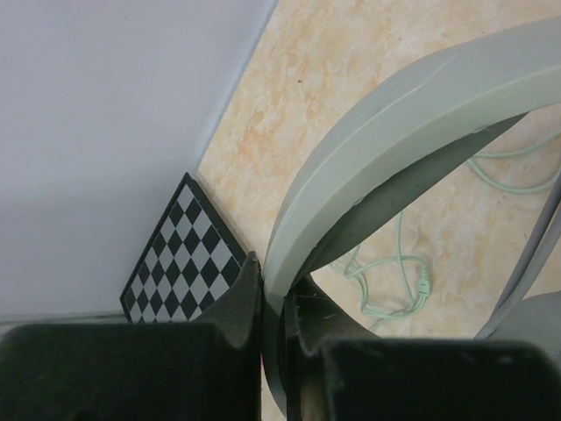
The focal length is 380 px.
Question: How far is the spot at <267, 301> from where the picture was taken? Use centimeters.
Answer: In this image, the depth of the spot at <267, 301> is roughly 10.3 cm.

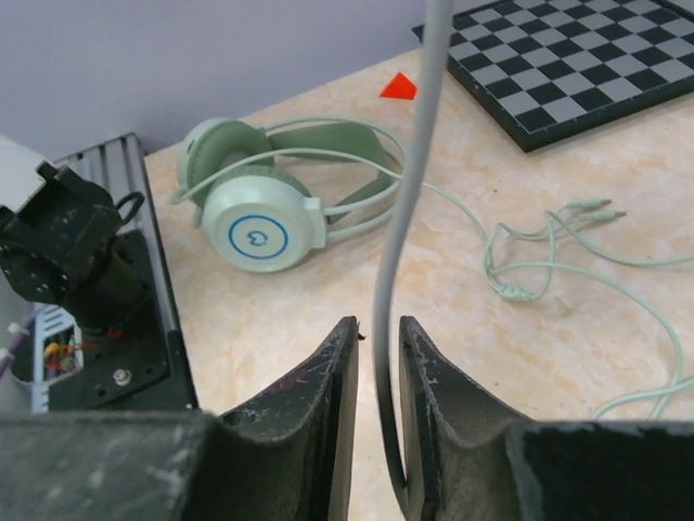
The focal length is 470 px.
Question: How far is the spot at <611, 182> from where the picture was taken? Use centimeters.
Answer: In this image, the depth of the spot at <611, 182> is roughly 44.5 cm.

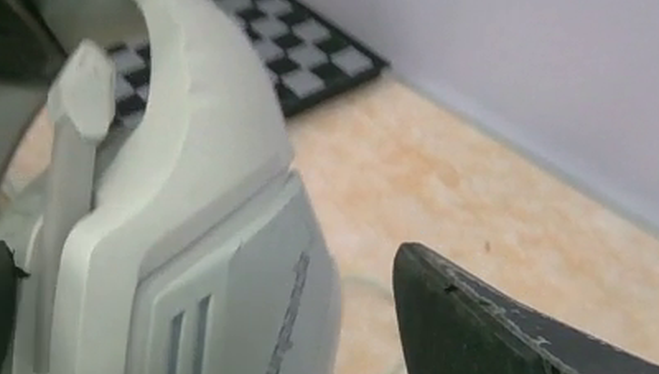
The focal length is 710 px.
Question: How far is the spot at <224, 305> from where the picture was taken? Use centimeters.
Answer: In this image, the depth of the spot at <224, 305> is roughly 15.4 cm.

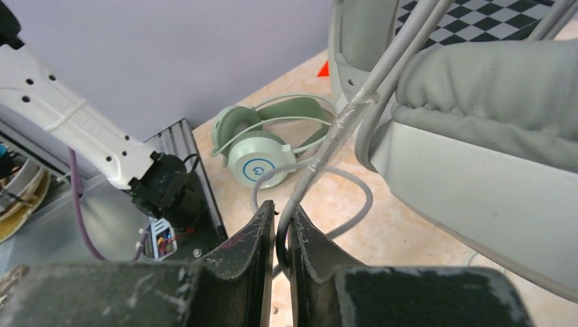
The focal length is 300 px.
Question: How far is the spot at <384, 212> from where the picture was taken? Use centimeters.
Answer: In this image, the depth of the spot at <384, 212> is roughly 41.5 cm.

